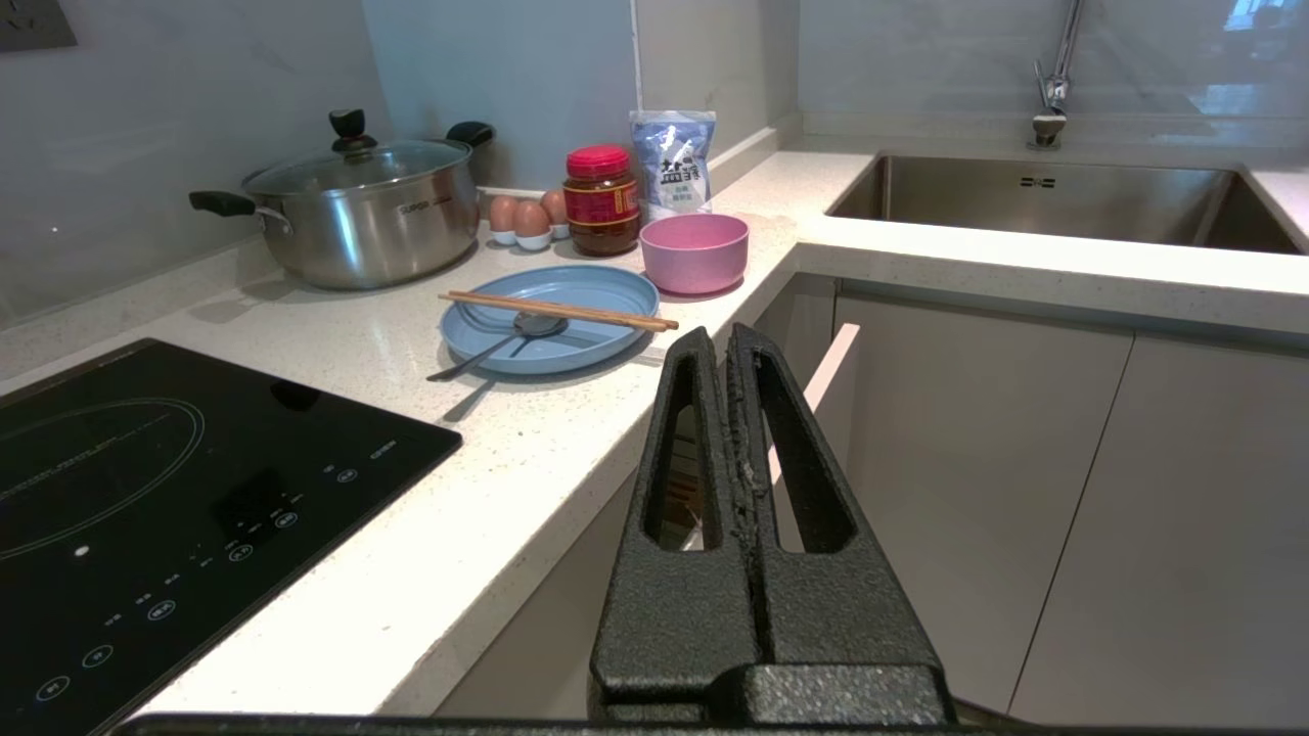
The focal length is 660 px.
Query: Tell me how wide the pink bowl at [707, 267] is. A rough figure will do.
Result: approximately 11 cm
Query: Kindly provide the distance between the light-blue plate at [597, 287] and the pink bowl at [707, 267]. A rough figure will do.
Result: approximately 12 cm
